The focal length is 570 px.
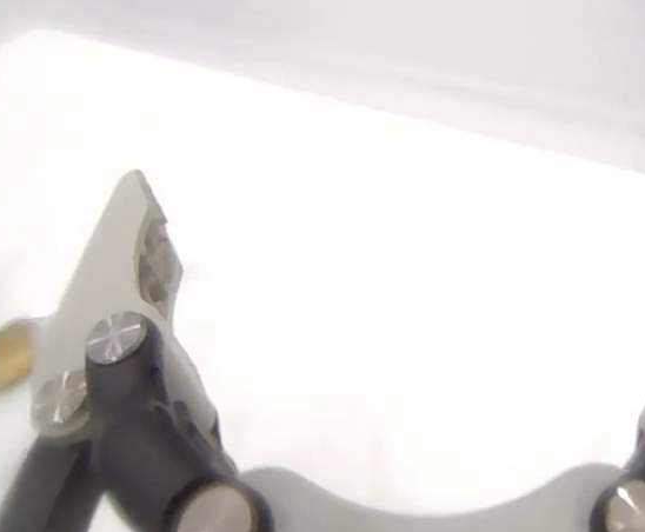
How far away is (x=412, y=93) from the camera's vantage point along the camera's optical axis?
149.6cm

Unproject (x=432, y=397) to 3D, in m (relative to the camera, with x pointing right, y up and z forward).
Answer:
(0.068, -0.081, 0.367)

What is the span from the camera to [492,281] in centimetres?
40.1

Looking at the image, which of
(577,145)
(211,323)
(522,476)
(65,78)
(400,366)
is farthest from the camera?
(577,145)

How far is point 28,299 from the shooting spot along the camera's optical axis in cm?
48.0

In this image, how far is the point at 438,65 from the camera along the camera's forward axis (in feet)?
5.033

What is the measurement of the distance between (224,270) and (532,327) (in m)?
0.230

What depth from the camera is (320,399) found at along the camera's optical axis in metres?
0.384

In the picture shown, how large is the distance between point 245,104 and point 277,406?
31.5 centimetres

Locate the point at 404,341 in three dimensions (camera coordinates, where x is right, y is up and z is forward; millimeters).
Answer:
(54, -50, 393)

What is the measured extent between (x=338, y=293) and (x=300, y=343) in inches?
1.68

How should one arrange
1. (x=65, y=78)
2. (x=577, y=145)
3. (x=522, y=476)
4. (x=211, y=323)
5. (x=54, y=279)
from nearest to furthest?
(x=522, y=476)
(x=211, y=323)
(x=54, y=279)
(x=65, y=78)
(x=577, y=145)

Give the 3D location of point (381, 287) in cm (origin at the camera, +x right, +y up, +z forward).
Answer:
(4.2, -1.5, 41.9)

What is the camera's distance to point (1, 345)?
0.457m

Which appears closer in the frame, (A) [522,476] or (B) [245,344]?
(A) [522,476]

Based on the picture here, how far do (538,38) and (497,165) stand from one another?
4.171ft

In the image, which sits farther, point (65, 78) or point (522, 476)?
point (65, 78)

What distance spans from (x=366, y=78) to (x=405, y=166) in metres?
1.178

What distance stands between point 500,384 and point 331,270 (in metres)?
0.149

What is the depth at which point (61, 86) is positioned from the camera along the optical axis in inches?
25.48

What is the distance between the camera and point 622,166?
1188 millimetres

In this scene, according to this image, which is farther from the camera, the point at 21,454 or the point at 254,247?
the point at 254,247

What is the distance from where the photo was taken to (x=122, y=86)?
2.066 ft
